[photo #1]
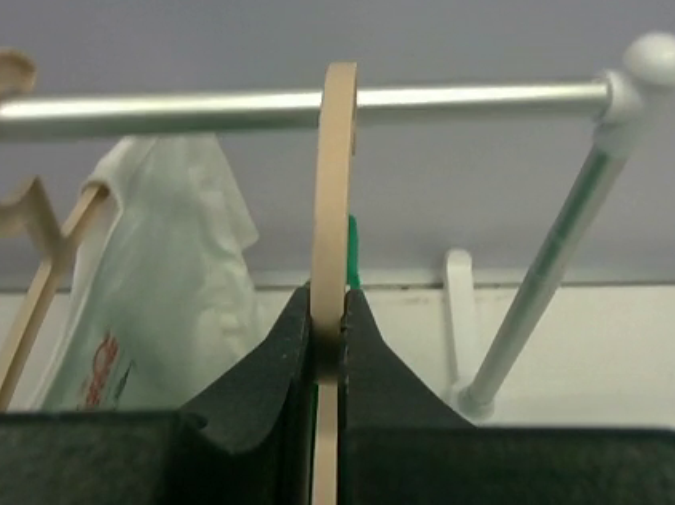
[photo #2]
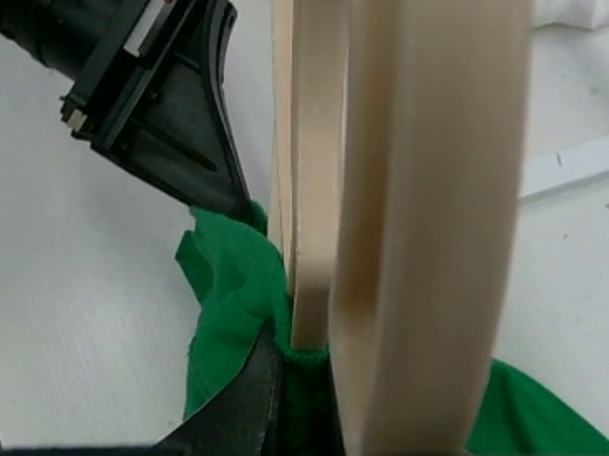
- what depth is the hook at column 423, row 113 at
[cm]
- 5.2 cm
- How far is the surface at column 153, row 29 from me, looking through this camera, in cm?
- 30.1 cm
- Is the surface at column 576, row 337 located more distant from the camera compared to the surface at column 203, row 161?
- yes
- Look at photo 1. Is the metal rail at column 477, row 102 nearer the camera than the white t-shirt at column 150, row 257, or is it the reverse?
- the metal rail
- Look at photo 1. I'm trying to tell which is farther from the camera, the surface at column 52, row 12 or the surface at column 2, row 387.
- the surface at column 52, row 12
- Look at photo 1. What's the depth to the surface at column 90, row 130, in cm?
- 26.2 cm
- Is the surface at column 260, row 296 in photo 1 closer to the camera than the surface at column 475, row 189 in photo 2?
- no
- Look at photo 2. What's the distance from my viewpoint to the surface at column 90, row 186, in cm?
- 52.8 cm
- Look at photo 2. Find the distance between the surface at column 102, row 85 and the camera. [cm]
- 30.6 cm
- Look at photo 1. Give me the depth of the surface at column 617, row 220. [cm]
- 69.7 cm
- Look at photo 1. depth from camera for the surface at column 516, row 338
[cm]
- 48.4 cm
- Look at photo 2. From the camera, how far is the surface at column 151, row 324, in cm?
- 48.5 cm
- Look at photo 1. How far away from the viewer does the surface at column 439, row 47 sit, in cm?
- 49.7 cm
